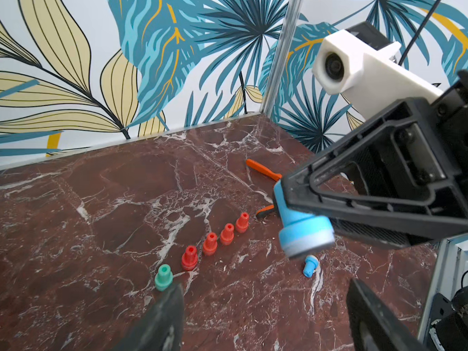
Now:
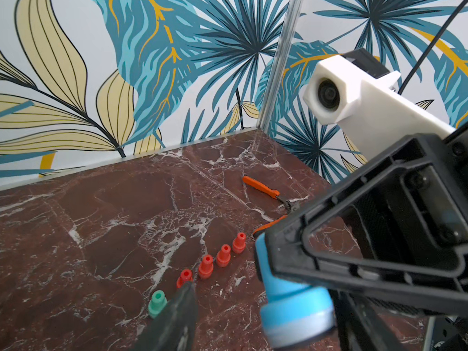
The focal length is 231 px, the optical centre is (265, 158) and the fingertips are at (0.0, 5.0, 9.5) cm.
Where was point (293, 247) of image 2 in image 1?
[303, 187]
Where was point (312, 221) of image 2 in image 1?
[317, 169]
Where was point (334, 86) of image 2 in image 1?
[339, 59]
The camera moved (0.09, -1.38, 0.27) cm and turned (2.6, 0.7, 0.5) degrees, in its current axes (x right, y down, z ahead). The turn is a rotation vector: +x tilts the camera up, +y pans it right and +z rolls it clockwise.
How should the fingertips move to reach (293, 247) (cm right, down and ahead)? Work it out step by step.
Same point in image 1: (303, 187)
Lens distortion: small, but non-square pixels can throw off triangulation
Depth: about 8.1 cm
Right of the camera = (x - centre x) * depth / focal length = (293 - 265) * 8.1 / 231 = 1.0 cm
Down from the camera = (y - centre y) * depth / focal length = (247 - 158) * 8.1 / 231 = 3.1 cm
From the fingertips = (right, down, depth) - fingertips = (1.0, 3.1, 8.1) - (0.0, 5.0, 9.5) = (1.0, -1.9, -1.4) cm
If I closed now, would that point be between the fingertips? no
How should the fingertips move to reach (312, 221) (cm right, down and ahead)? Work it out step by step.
Same point in image 1: (317, 169)
Lens distortion: small, but non-square pixels can throw off triangulation
Depth: about 8.8 cm
Right of the camera = (x - centre x) * depth / focal length = (312 - 265) * 8.8 / 231 = 1.8 cm
Down from the camera = (y - centre y) * depth / focal length = (221 - 158) * 8.8 / 231 = 2.4 cm
From the fingertips = (right, down, depth) - fingertips = (1.8, 2.4, 8.8) - (0.0, 5.0, 9.5) = (1.8, -2.6, -0.7) cm
If I closed now, would that point be between the fingertips? no
